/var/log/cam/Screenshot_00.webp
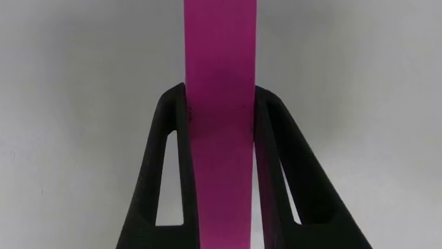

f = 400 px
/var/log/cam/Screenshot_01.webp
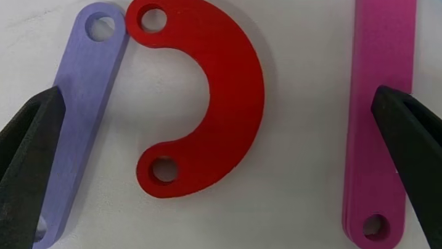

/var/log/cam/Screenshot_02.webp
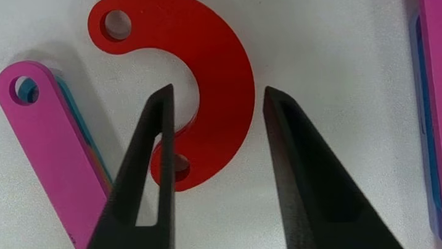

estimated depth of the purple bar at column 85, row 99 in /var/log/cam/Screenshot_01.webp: 13.0 centimetres
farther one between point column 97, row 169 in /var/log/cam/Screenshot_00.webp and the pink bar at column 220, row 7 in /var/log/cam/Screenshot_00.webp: point column 97, row 169 in /var/log/cam/Screenshot_00.webp
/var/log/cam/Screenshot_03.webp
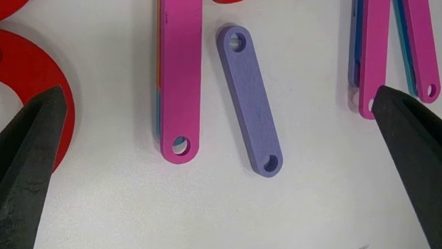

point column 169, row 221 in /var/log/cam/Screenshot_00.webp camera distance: 16.0 centimetres
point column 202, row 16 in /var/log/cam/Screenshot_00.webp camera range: 10.6 centimetres
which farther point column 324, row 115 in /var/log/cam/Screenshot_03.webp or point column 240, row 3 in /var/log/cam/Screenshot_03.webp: point column 324, row 115 in /var/log/cam/Screenshot_03.webp
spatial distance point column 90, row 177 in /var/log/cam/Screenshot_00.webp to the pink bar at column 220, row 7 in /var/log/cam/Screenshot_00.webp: 8.8 centimetres
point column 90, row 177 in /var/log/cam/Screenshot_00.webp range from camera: 15.4 centimetres
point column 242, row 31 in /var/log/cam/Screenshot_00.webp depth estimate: 10.8 centimetres
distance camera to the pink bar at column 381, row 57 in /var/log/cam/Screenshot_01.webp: 13.4 centimetres
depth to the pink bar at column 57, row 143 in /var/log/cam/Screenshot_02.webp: 12.8 centimetres
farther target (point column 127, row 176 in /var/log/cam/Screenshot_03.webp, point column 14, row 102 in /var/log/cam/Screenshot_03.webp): point column 127, row 176 in /var/log/cam/Screenshot_03.webp
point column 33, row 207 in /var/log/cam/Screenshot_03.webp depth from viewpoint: 9.1 centimetres
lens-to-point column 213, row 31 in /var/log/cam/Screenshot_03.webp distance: 20.5 centimetres
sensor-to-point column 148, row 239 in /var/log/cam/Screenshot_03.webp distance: 20.4 centimetres
